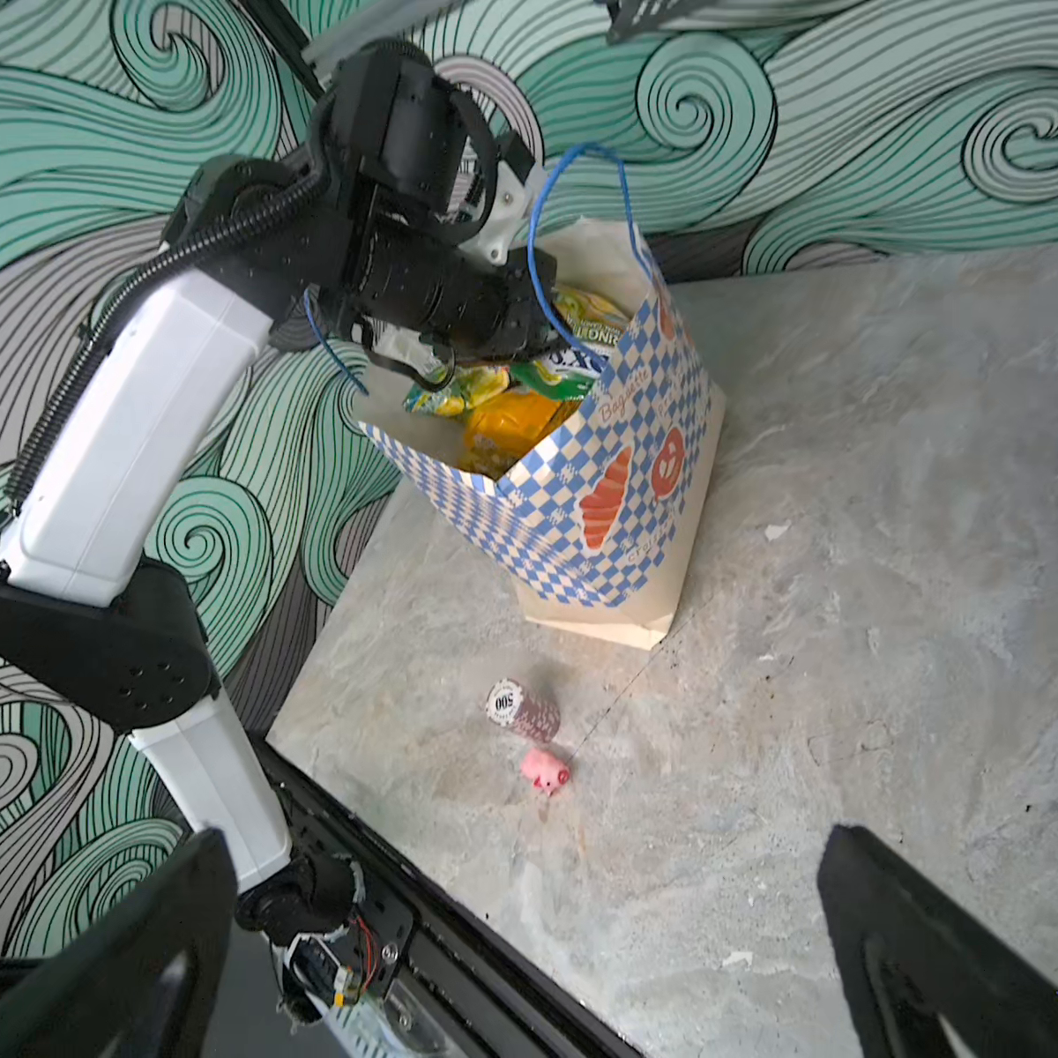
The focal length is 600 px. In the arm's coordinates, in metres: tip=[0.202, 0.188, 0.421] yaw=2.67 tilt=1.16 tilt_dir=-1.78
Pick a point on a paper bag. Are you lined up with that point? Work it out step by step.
Paper bag: at (609, 513)
Where the gripper would land, going straight down: (845, 946)
Gap right in the picture ≈ -0.064 m
Gap up in the picture ≈ 0.237 m
Picture right, in the arm's axes = (cos(yaw), sin(yaw)) = (cos(2.67), sin(2.67)) = (-0.891, 0.454)
Picture up, in the arm's axes = (-sin(yaw), cos(yaw)) = (-0.454, -0.891)
Move = gap right × picture right + gap up × picture up = -0.064 × (-0.891, 0.454) + 0.237 × (-0.454, -0.891) = (-0.051, -0.240) m
Goal = tip + move = (0.202, 0.188) + (-0.051, -0.240) = (0.151, -0.052) m
Distance to move = √((-0.051)² + (-0.240)²) = 0.245 m
Lined up (within 0.02 m)? 0.245 ≥ 0.02, so no
